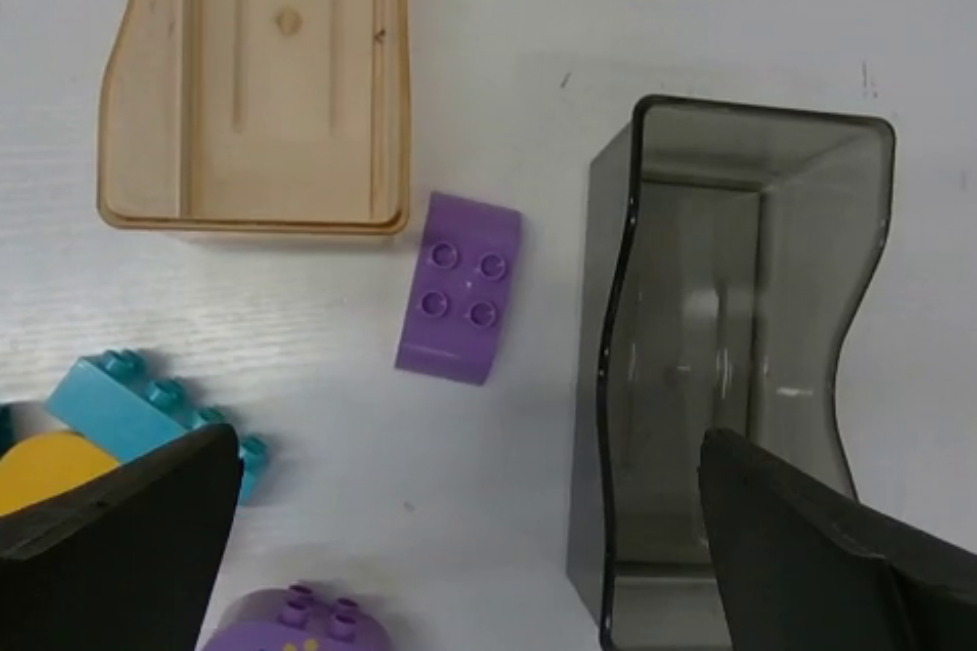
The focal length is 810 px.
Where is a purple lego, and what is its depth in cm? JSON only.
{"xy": [472, 238], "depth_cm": 26.4}
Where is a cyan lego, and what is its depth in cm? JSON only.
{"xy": [107, 400], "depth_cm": 23.7}
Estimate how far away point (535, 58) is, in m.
0.29
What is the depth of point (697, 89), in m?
0.29
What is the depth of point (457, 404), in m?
0.28
